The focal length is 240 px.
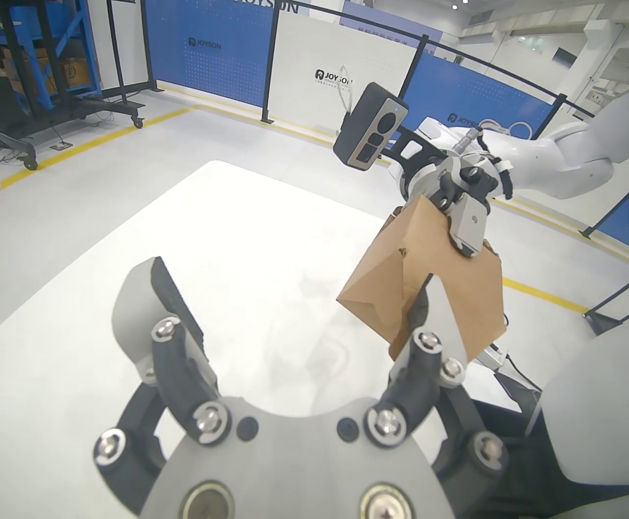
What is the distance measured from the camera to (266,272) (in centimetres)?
42.6

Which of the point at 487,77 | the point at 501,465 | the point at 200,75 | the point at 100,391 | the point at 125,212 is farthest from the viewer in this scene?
the point at 200,75

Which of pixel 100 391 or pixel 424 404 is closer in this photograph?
pixel 424 404

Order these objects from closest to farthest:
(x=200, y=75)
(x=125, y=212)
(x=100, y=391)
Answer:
(x=100, y=391), (x=125, y=212), (x=200, y=75)

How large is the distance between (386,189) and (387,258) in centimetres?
238.4

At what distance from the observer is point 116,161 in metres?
1.604

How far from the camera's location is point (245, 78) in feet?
8.519

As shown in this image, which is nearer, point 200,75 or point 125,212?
point 125,212

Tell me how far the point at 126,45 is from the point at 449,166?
367.2 cm

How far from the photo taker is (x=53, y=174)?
1368mm

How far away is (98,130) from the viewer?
6.085 ft

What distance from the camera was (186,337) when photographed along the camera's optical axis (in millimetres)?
77

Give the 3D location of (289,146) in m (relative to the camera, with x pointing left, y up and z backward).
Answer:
(0.116, 1.261, -2.509)

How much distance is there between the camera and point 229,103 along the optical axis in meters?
2.872

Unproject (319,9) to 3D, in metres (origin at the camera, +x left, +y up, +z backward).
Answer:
(-0.182, 2.466, -2.109)

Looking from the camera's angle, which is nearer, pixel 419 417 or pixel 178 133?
pixel 419 417

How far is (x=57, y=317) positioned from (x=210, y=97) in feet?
11.352

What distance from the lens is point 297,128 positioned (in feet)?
9.322

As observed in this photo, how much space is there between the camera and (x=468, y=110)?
7.405 feet

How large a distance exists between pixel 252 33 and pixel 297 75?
0.595 metres

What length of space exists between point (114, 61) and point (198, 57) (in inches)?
34.29

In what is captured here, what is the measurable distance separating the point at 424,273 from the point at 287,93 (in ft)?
10.338

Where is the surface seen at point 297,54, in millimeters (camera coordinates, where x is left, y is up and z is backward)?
(35, 2160, -2323)
